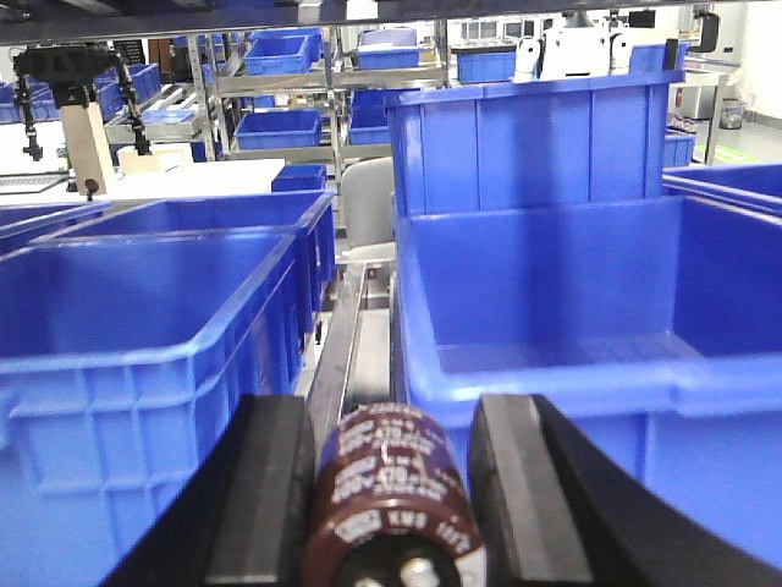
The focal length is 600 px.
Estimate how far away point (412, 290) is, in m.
0.409
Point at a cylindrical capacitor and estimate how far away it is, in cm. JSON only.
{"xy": [395, 472], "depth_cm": 10.3}
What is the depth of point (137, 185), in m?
1.915
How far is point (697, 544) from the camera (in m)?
0.072
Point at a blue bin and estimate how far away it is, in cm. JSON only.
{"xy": [549, 283], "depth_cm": 69.8}
